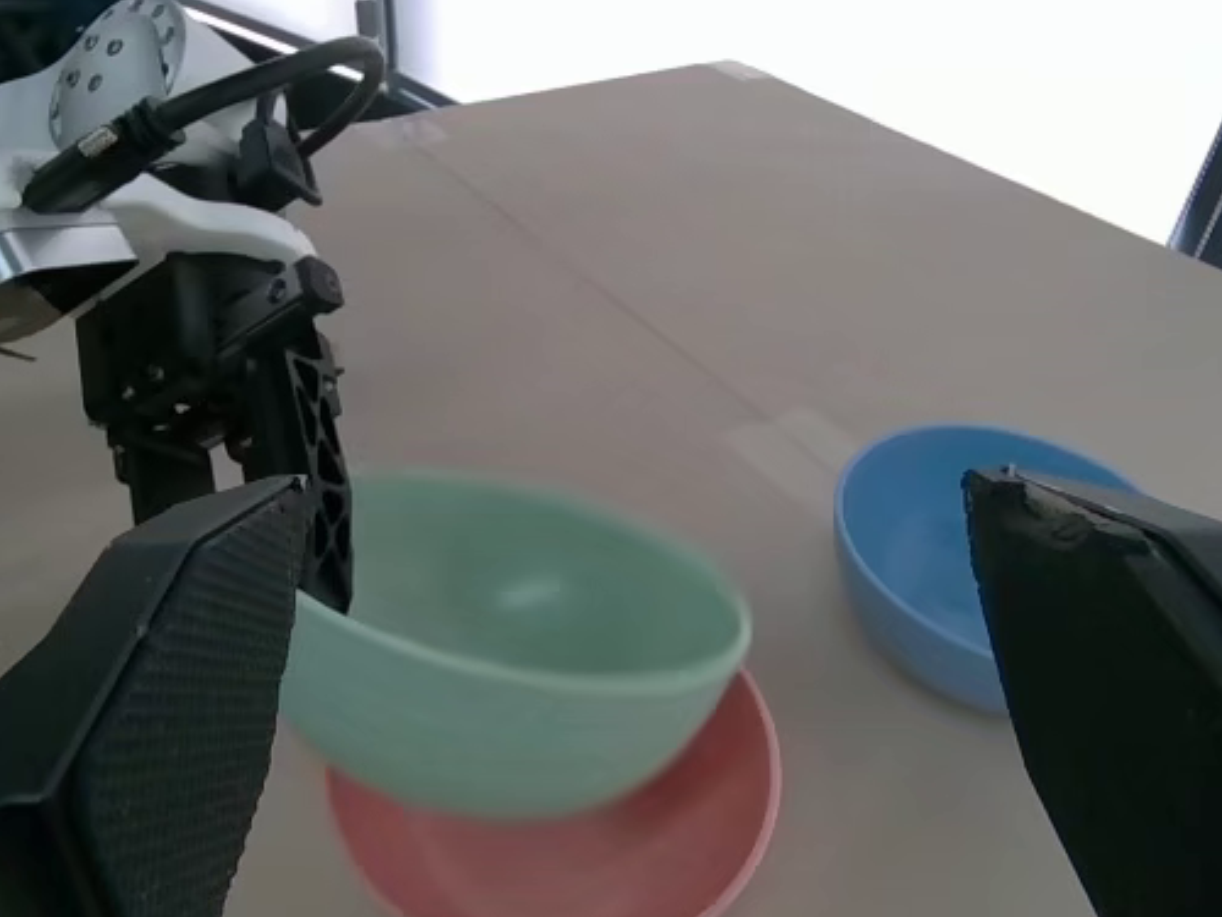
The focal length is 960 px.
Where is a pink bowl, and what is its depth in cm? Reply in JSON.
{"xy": [600, 891], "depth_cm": 28.2}
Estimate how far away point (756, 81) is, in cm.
90.4
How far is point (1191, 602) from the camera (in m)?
0.068
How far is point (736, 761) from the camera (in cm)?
28.6
